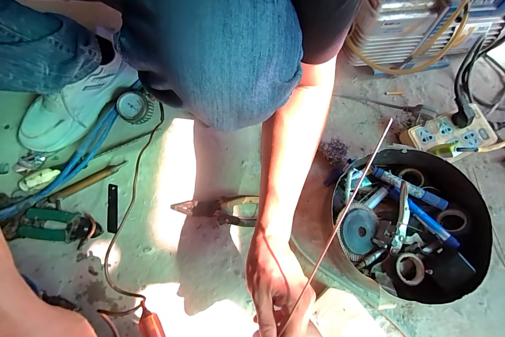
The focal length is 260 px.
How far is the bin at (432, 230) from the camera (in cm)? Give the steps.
Endpoints: (332, 219), (490, 219)
True span: about 27.1 cm
Span in pixels = 490 - 332 = 158 px
Depth = focal length * true span / span in pixels = 260 * 27.1 / 158 = 44.6 cm
